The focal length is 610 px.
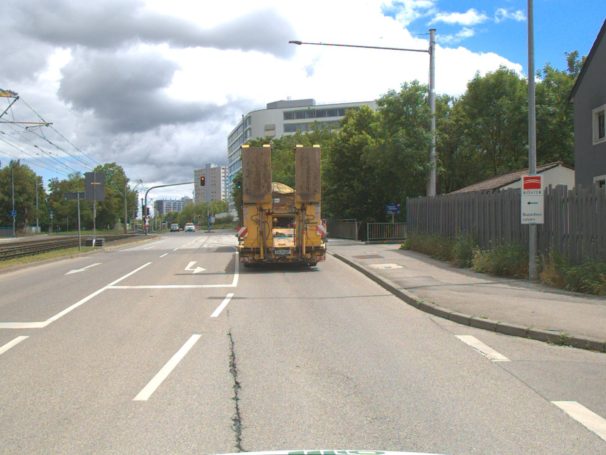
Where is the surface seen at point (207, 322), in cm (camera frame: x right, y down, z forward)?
(-144, 136, 921)

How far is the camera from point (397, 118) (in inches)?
1328

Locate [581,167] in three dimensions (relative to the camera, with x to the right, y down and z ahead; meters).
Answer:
(11.89, -2.45, 26.07)

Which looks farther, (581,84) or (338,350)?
(581,84)

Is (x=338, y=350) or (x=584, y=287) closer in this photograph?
(x=338, y=350)

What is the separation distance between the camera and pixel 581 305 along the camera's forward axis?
31.9ft

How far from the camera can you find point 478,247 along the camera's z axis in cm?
1593

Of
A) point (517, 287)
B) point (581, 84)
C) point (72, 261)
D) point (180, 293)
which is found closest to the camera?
point (517, 287)

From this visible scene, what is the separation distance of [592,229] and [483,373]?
22.2 feet

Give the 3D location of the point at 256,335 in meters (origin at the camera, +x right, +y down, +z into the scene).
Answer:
(-0.63, 1.38, 8.23)

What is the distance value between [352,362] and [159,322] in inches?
147

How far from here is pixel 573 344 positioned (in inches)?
307

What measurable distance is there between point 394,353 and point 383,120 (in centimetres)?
2775

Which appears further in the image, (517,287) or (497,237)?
(497,237)

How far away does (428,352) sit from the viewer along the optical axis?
23.5 ft

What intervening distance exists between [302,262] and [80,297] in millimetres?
6726

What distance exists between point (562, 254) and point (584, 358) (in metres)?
5.61

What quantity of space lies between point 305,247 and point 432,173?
18.1m

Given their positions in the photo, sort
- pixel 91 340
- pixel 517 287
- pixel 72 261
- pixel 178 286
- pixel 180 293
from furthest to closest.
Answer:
pixel 72 261
pixel 178 286
pixel 180 293
pixel 517 287
pixel 91 340

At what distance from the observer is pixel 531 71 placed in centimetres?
1290

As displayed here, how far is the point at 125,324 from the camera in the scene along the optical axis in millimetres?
9021

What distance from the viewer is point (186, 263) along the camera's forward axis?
21680 millimetres

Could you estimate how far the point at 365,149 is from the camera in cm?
3495
